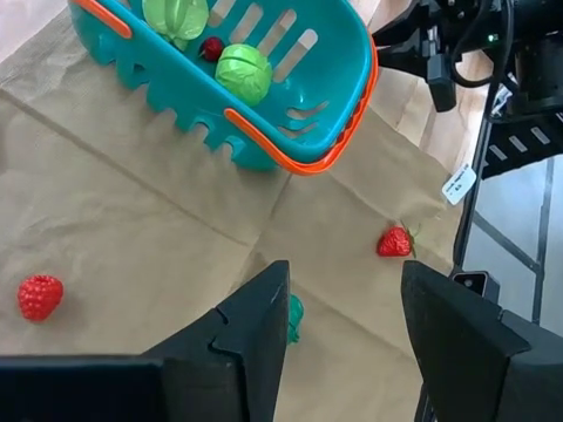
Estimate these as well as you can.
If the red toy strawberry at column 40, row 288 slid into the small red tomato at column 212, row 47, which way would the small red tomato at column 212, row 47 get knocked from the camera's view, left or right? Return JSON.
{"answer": "right"}
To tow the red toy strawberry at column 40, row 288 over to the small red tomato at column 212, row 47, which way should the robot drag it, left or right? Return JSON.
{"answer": "right"}
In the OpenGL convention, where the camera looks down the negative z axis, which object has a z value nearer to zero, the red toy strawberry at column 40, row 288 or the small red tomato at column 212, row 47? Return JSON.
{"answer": "the red toy strawberry"}
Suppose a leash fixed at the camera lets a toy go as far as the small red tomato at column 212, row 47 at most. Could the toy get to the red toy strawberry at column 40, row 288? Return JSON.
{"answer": "yes"}
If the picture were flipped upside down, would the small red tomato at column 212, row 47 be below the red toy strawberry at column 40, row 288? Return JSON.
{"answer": "yes"}
